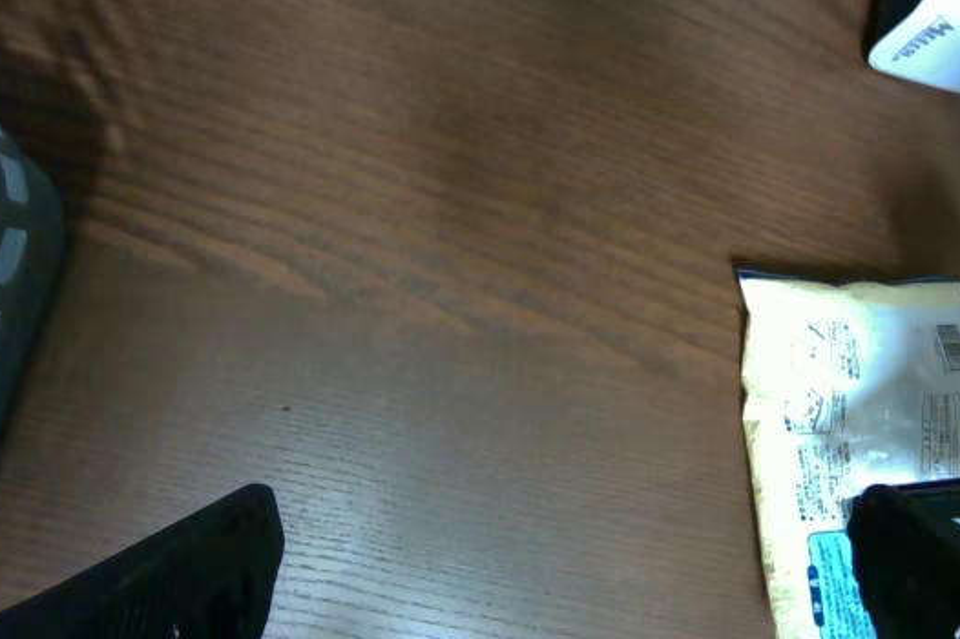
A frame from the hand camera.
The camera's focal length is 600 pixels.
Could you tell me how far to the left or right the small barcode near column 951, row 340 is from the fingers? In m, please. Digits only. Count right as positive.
+0.201
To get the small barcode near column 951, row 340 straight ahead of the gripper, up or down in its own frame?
down
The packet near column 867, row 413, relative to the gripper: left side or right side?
right
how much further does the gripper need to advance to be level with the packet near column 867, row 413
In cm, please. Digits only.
17.6
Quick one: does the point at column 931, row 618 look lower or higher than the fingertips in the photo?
lower
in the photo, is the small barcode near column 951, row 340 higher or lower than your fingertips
higher
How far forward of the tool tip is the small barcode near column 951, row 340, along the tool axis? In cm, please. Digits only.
19.5
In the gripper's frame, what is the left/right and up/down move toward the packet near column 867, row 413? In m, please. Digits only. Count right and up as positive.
+0.156, -0.106
